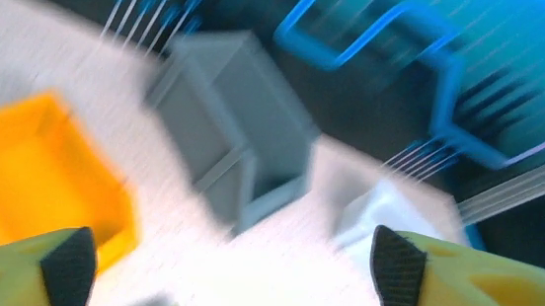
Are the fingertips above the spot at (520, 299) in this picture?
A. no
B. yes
B
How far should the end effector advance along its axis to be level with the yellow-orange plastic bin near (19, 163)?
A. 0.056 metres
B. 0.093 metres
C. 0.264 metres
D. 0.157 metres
C
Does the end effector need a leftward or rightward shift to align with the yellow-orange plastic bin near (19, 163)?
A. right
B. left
B
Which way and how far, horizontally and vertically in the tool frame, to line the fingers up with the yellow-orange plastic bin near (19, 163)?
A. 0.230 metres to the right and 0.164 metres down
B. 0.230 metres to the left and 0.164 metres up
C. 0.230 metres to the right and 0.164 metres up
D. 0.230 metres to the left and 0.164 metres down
D
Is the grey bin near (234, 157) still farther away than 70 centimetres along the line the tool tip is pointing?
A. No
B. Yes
A
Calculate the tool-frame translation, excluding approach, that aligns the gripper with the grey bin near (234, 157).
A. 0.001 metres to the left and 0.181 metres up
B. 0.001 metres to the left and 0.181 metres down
B
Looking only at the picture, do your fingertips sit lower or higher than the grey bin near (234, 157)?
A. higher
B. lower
B
